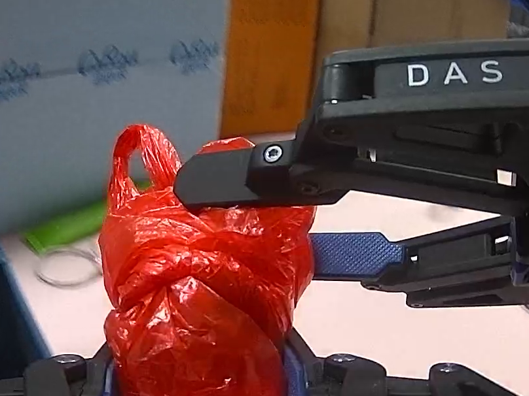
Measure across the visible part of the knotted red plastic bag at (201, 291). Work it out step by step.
True size ≈ 5.6 cm
Edge pixels: (103, 276), (295, 306)
Size in pixels = √((295 − 103)² + (306 − 276)²) = 194 px
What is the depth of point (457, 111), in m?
0.079
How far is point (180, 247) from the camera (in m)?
0.135
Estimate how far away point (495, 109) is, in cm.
7.5
